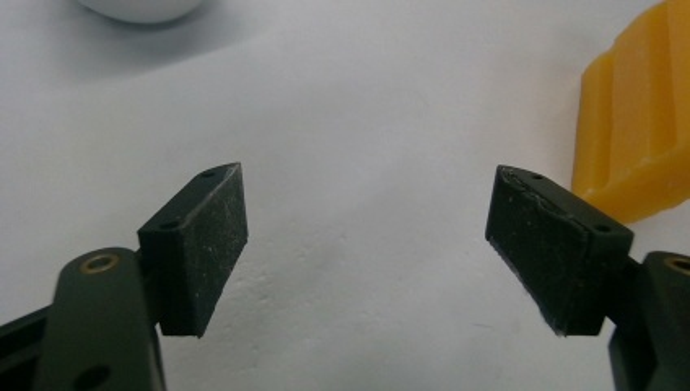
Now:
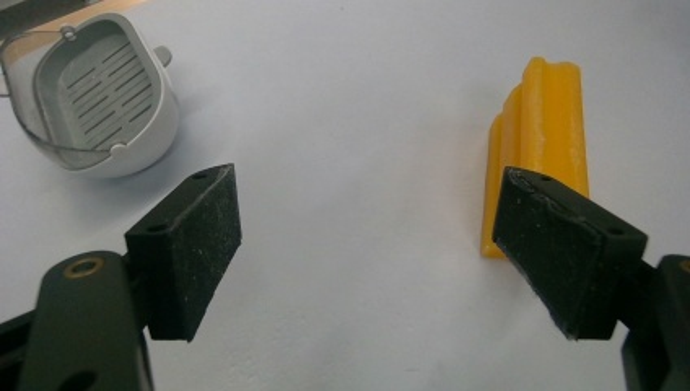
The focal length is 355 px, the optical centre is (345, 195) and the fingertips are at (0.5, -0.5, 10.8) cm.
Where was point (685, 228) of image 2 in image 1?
out of view
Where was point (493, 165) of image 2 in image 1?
[587, 113]
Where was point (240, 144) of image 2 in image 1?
[282, 34]
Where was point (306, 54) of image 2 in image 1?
out of view
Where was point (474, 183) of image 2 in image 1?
[562, 127]
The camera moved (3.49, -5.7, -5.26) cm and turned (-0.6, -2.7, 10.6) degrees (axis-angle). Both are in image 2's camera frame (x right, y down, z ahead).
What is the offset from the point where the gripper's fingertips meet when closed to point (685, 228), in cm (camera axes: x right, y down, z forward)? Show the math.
Same point in image 1: out of view, so can't triangulate
Depth by eye ≈ 23.5 cm
Right of the camera ≈ 22.8 cm
Down from the camera ≈ 2.2 cm
From the fingertips = (right, down, depth) − fingertips = (22.8, 2.2, 23.5) − (0.5, -0.5, 10.8) = (22.3, 2.7, 12.7) cm
Would the fingertips close on that exact spot? no
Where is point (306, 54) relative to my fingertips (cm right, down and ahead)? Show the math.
Same point in image 1: out of view, so can't triangulate
Depth by eye ≈ 30.8 cm
Right of the camera = (x − centre x) × depth ÷ focal length = (306 − 345) × 30.8 ÷ 355 = -3.4 cm
Down from the camera = (y − centre y) × depth ÷ focal length = (54 − 195) × 30.8 ÷ 355 = -12.2 cm
From the fingertips = (right, down, depth) − fingertips = (-3.4, -12.2, 30.8) − (0.5, -0.5, 10.8) = (-3.9, -11.7, 20.0) cm
Would the fingertips close on that exact spot? no
